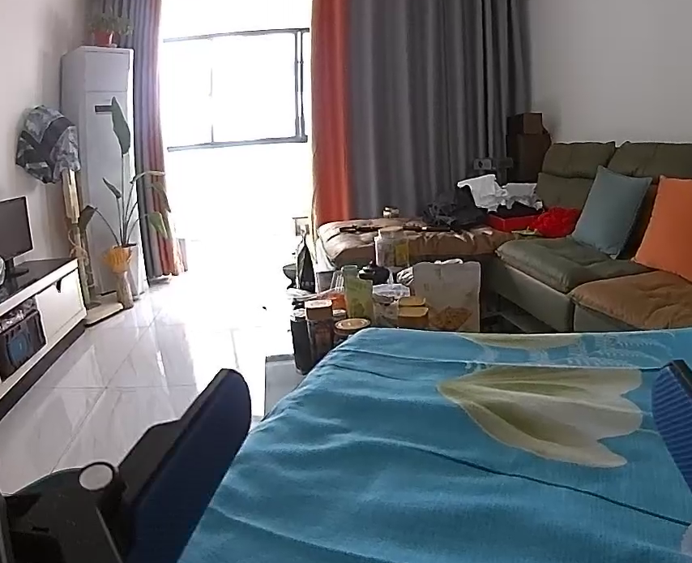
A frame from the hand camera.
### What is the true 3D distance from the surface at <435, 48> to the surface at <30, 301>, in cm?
294.1 centimetres

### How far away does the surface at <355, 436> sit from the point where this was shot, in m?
0.308 metres

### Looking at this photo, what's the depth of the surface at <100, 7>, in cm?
286.0 centimetres

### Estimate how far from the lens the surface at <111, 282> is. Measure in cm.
286.9 centimetres

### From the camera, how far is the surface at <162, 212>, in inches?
127.4 inches

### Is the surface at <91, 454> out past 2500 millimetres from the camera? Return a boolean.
false

